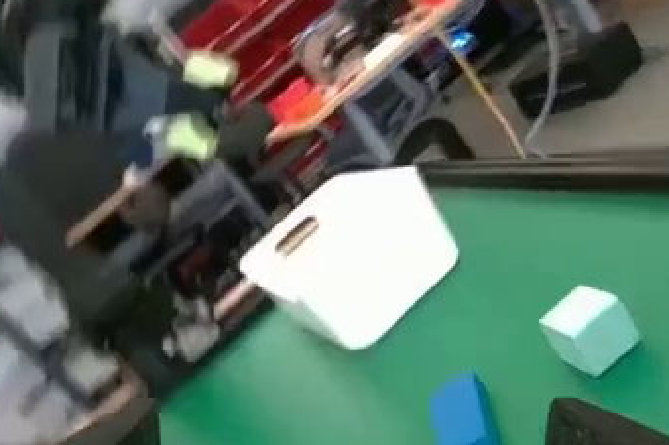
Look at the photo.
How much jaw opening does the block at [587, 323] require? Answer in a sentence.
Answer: I'd put it at 39 millimeters.
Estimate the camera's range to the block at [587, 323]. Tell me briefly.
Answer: Around 307 millimeters.
